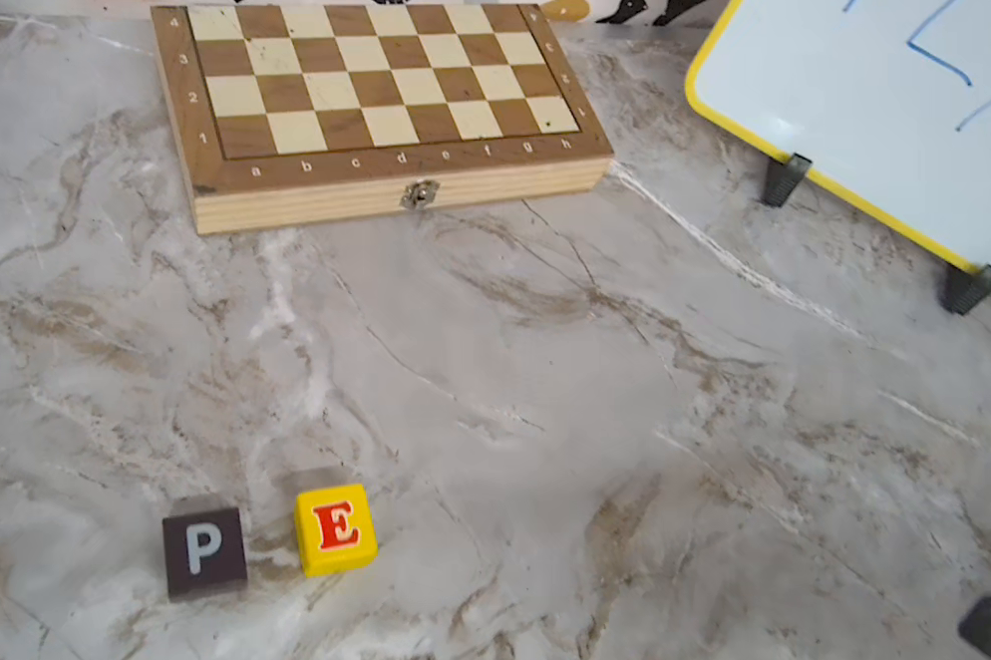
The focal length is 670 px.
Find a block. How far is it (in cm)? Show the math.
Position in the image: (333, 511)
Edges: (298, 536), (372, 523)
Span in pixels = √((372 - 298)² + (536 - 523)²) = 75 px
Actual span ≈ 3.0 cm
Depth = focal length · actual span / span in pixels = 670 · 3.0 / 75 = 26.8 cm
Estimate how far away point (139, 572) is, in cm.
26.7
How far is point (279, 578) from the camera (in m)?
0.28
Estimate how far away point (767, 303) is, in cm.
40.9
